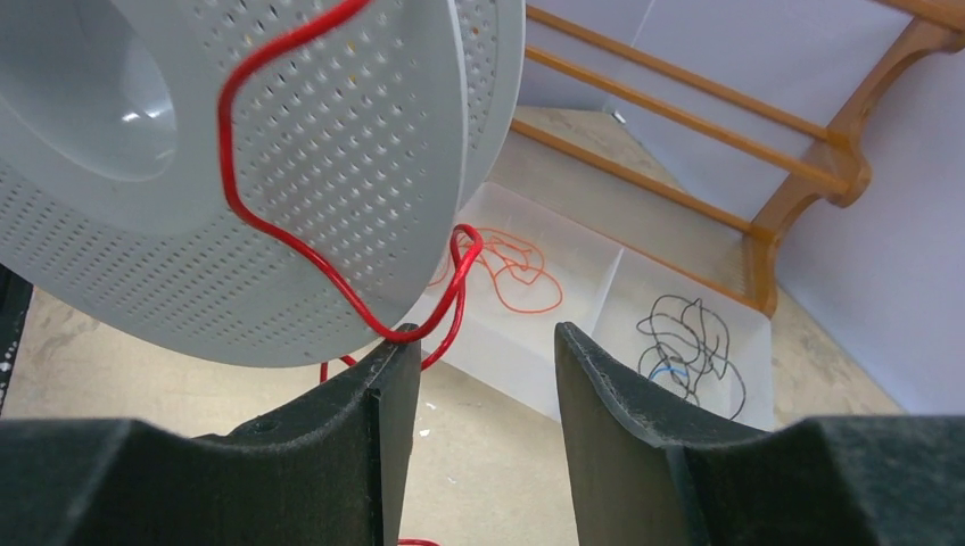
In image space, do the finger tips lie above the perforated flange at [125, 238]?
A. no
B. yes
A. no
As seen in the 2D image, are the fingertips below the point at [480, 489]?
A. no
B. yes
A. no
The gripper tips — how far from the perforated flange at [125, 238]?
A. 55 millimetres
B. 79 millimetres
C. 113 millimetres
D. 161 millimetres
C. 113 millimetres
